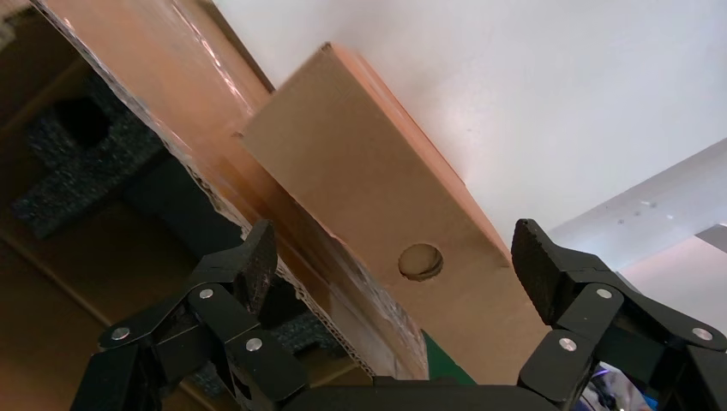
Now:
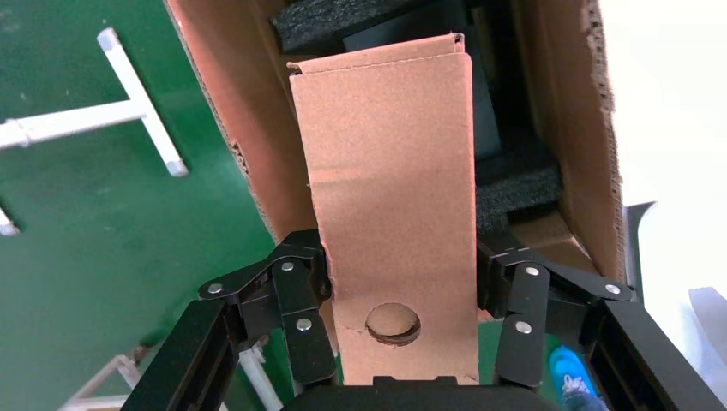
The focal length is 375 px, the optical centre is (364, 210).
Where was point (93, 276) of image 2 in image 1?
out of view
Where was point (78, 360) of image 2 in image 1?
out of view
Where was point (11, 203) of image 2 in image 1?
out of view
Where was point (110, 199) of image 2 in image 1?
out of view
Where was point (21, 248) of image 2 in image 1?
out of view
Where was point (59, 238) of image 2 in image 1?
out of view
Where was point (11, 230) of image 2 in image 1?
out of view
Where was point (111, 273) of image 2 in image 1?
out of view
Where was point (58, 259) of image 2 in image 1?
out of view
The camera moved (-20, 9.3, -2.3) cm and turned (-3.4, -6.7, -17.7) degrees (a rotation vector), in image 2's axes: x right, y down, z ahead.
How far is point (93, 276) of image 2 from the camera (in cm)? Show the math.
Same point in image 1: out of view, so can't triangulate
Estimated depth ≈ 178.3 cm
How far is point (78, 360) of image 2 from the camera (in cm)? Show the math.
Same point in image 1: out of view, so can't triangulate
Estimated depth ≈ 209.3 cm
